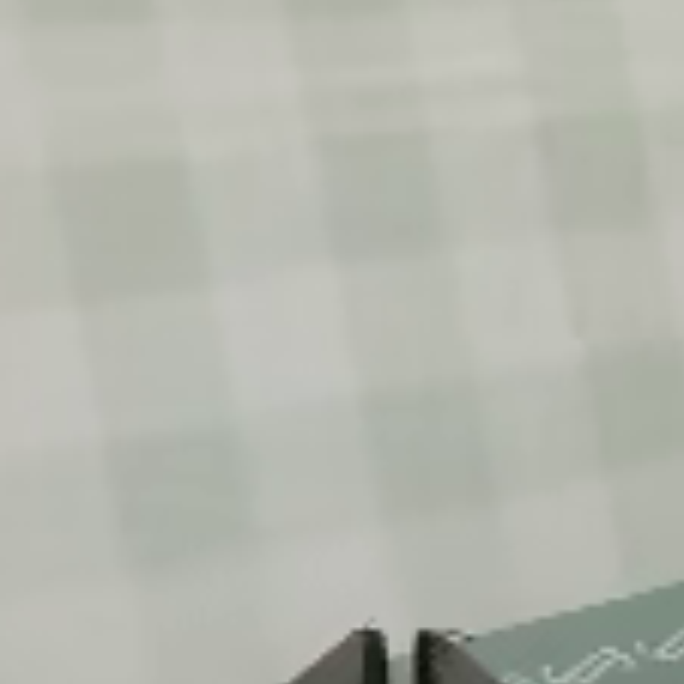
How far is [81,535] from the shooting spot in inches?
15.56

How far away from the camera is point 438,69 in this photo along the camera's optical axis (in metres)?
0.46

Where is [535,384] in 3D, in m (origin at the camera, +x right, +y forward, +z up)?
(0.060, 0.451, -0.013)

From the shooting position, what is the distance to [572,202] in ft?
1.53

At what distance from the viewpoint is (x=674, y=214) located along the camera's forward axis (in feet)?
1.57

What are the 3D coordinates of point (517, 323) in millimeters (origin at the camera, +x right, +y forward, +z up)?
(55, 452, 6)

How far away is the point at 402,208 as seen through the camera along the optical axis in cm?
44.5

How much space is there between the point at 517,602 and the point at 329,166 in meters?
0.14

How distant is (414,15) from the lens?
18.02 inches

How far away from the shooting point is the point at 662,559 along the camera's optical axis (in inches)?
17.94

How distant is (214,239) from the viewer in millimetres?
423

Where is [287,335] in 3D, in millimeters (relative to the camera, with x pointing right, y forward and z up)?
(-16, 425, 2)

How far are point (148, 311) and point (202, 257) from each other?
0.02 meters

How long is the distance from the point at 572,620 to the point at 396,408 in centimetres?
8.6

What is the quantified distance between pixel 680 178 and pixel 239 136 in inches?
5.95

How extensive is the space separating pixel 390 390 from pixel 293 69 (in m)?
0.10

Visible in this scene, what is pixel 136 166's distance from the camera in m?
0.42
